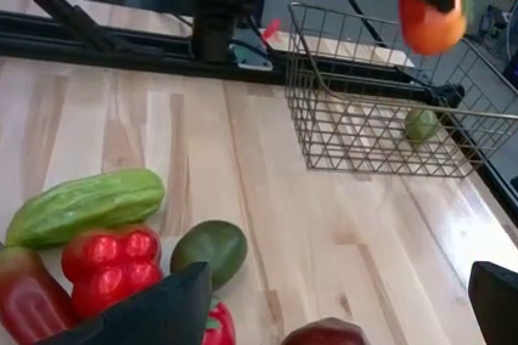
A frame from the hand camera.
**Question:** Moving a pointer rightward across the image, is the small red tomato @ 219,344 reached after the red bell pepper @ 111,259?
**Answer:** yes

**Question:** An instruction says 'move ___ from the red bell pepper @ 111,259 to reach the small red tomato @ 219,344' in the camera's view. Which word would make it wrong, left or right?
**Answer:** left

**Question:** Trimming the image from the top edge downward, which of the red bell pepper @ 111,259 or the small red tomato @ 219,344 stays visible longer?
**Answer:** the small red tomato

